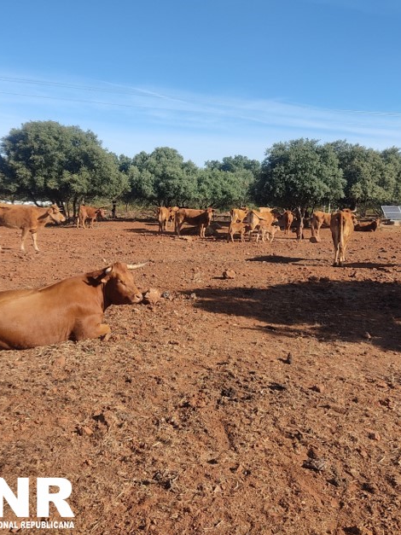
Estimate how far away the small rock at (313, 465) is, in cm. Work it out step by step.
Opposite edges: (303, 462), (326, 467)
True size ~ 22.1 cm
Size in the image = sqrt((326 - 303)**2 + (467 - 462)**2) = 24 px
Focal length ~ 420 px
Depth = focal length * true size / size in the image = 420 * 22.1 / 24 = 386.8 cm
